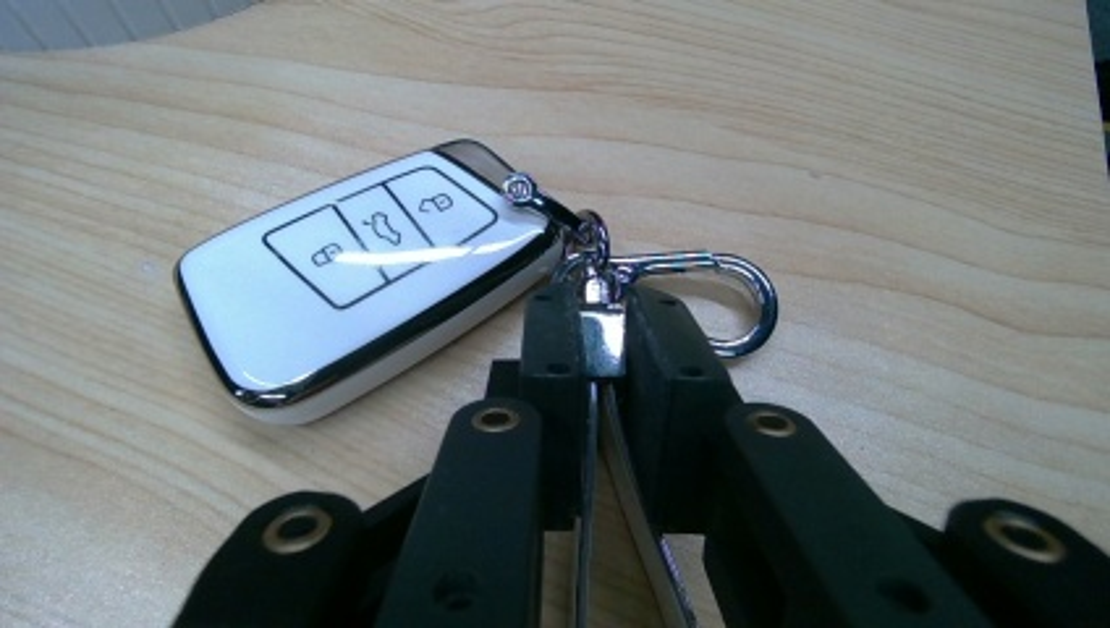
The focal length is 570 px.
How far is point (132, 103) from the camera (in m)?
0.14
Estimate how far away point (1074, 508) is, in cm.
10.8
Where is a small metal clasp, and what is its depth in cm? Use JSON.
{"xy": [634, 268], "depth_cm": 10.4}
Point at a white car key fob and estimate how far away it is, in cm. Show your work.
Pixel: (333, 289)
Opposite edges: (211, 355), (508, 206)
Span in pixels = sqrt((508 - 211)**2 + (355 - 206)**2) = 332 px
True span ~ 5.5 cm
Distance = focal length * true span / span in pixels = 570 * 5.5 / 332 = 9.4 cm
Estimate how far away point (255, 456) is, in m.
0.10
